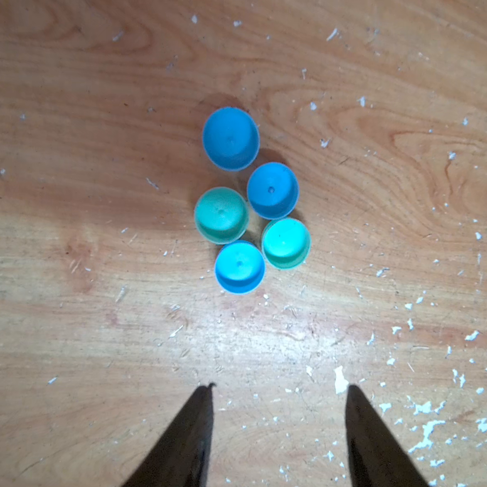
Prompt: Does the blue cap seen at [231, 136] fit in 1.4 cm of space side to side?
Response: No

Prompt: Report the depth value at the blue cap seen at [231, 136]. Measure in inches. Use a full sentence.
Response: The z-distance from the camera to the blue cap seen at [231, 136] is 5.2 in.

